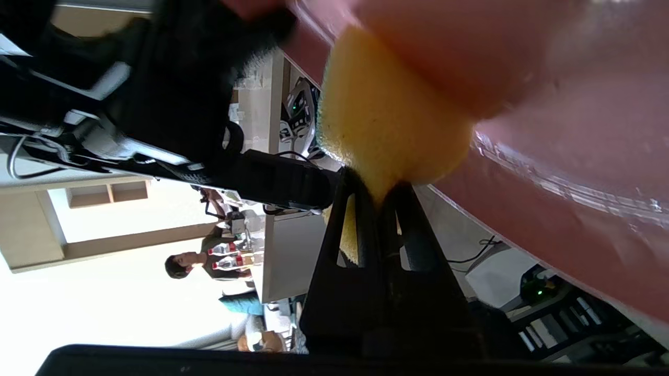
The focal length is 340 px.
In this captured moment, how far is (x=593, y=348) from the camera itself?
0.858 m

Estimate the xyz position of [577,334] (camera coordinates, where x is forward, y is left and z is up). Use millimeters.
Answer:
(893, -652, -396)

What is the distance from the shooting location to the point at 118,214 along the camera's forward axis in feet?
10.211

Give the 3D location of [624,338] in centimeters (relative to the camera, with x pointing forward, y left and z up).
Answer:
(84.3, -73.5, -38.3)

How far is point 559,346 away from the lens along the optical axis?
896 mm

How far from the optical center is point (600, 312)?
86.0 cm

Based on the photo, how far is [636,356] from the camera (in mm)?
827

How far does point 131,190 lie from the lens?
3.086 metres

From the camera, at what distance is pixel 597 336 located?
2.860 ft

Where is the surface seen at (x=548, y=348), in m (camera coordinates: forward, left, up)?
(0.915, -0.587, -0.444)

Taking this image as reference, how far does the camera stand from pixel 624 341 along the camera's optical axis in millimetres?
844

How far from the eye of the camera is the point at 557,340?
0.916 meters
